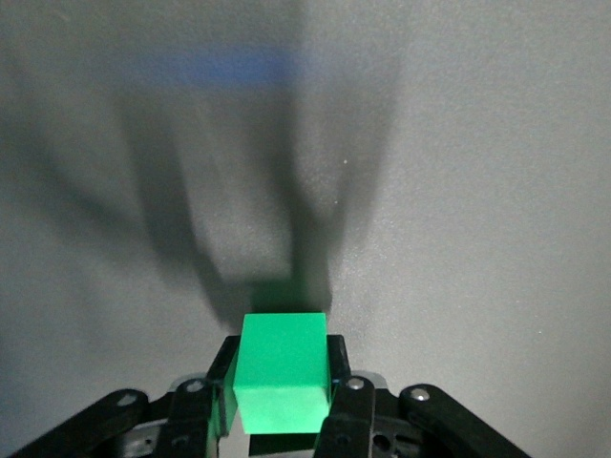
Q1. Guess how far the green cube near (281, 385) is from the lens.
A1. Close to 0.125 meters.

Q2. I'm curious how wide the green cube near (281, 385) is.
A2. Somewhere near 0.033 meters.

